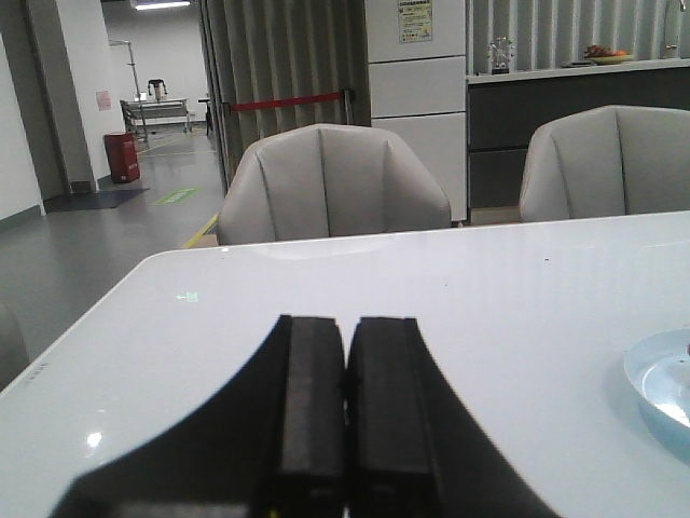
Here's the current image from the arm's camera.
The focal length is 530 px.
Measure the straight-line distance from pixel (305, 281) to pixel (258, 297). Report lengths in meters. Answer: Around 0.08 meters
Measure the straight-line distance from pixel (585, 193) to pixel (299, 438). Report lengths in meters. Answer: Around 1.11 meters
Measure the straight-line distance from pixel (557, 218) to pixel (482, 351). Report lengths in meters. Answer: Around 0.60 meters
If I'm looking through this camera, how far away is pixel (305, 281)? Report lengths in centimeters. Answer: Around 75 centimeters
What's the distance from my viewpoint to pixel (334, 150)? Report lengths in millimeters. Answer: Around 1183 millimeters
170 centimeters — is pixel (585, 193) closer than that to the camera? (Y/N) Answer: Y
